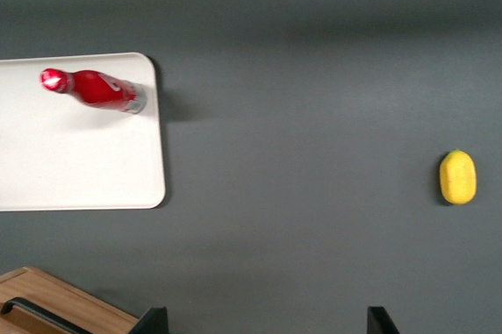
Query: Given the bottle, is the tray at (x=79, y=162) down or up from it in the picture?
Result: Down
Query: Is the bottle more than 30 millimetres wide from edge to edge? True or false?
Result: True
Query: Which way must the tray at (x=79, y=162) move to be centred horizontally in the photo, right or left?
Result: Right
